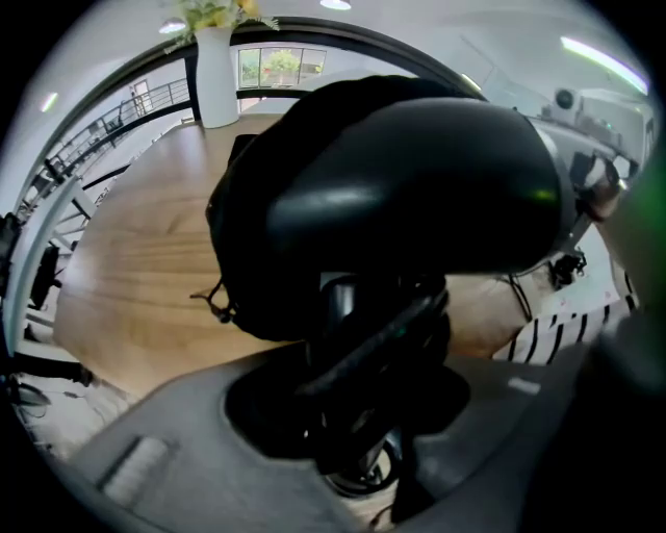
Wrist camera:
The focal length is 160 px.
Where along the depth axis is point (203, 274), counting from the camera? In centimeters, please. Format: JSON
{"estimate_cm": 11.5}
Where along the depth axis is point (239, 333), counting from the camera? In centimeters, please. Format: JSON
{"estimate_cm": 10.5}
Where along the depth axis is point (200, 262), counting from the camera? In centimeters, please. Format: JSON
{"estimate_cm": 11.8}
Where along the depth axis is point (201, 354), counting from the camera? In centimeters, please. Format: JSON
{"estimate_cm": 9.0}
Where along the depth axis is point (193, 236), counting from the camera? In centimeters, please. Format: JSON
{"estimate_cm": 12.6}
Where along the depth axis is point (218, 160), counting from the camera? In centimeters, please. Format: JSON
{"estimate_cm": 17.9}
